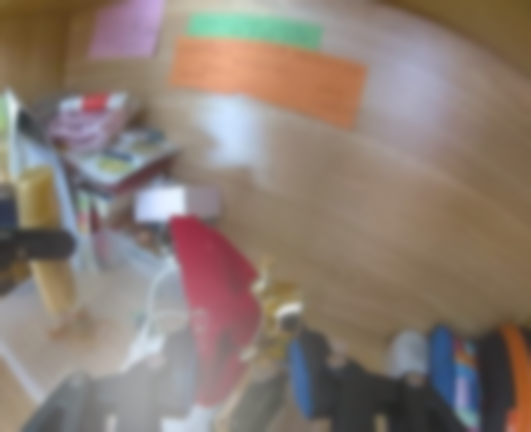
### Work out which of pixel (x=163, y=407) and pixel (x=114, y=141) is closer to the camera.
pixel (x=163, y=407)

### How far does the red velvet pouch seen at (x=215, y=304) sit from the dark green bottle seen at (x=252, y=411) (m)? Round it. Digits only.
0.12

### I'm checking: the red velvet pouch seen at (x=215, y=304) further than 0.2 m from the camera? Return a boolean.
false

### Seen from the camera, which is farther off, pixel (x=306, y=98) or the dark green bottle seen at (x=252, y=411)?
pixel (x=306, y=98)

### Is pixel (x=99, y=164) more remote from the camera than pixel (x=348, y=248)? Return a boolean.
false

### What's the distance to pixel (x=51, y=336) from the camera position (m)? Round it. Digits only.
0.18

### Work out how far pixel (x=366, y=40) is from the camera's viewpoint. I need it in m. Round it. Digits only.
0.18

